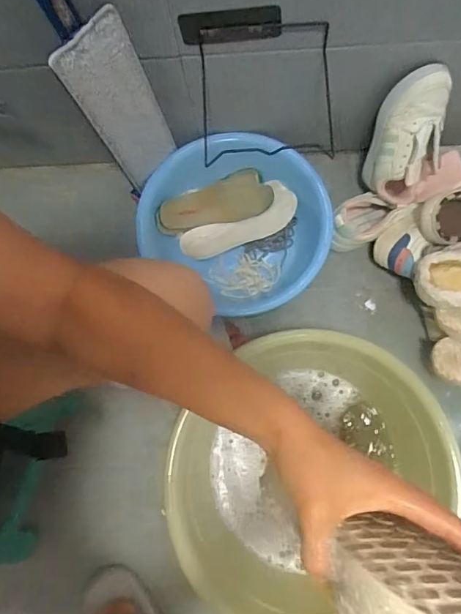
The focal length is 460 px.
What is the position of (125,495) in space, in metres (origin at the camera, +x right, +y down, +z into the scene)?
(-0.176, 0.315, 0.819)

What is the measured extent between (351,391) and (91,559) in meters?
0.501

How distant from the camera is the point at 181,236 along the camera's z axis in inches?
33.38

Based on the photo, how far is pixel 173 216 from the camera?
0.843 m

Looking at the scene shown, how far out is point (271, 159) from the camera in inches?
33.04

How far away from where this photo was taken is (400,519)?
0.327 metres

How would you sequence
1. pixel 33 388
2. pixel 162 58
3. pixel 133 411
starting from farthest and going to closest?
pixel 133 411 > pixel 162 58 > pixel 33 388

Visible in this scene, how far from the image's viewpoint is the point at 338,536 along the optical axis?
0.301 meters

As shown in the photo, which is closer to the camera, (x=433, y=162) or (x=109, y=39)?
(x=109, y=39)

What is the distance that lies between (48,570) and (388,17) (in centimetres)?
95.5

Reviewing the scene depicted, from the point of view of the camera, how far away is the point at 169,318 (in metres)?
0.364

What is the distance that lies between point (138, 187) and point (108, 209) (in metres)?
0.142

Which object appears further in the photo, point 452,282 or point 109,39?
point 452,282

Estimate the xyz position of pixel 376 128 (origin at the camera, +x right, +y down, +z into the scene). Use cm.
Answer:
(24.7, -30.4, 75.1)

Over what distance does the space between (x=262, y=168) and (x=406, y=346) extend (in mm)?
427

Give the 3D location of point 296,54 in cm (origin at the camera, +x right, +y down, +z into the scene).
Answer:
(9.4, -36.3, 63.0)

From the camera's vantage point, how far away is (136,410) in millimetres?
816

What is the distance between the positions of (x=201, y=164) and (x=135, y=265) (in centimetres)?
48.7

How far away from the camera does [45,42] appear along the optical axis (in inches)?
22.24

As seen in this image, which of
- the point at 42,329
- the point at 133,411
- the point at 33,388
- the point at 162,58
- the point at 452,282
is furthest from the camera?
the point at 133,411

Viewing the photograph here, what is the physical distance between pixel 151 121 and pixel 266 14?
0.235 metres

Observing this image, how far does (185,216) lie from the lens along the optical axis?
0.846 meters

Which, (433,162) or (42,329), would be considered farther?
(433,162)
